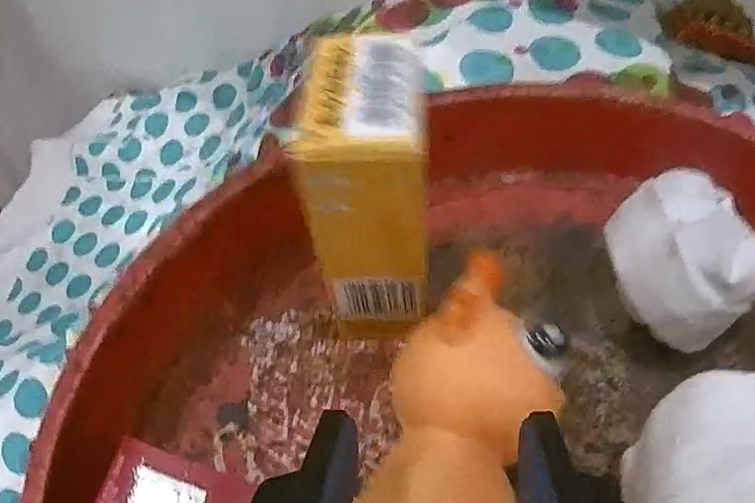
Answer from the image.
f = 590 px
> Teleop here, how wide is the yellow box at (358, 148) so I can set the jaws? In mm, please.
I'd put it at 31 millimetres.
